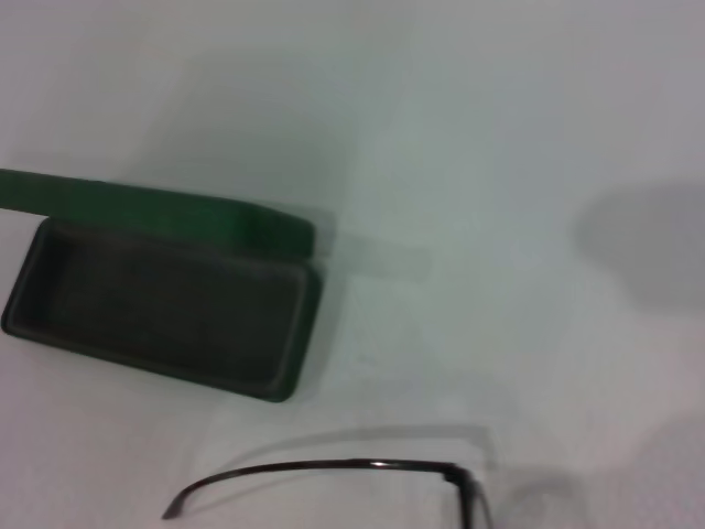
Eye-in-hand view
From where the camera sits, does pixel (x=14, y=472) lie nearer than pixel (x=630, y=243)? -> Nope.
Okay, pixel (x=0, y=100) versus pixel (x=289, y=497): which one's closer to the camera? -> The nearer one is pixel (x=289, y=497).
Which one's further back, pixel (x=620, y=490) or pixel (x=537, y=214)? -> Pixel (x=537, y=214), it's more distant.
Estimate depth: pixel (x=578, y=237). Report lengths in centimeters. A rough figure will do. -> I'd estimate 30 cm.
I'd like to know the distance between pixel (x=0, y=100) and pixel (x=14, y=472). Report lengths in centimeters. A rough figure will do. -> approx 24 cm
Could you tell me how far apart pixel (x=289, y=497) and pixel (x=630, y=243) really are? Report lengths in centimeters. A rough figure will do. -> Roughly 19 cm.
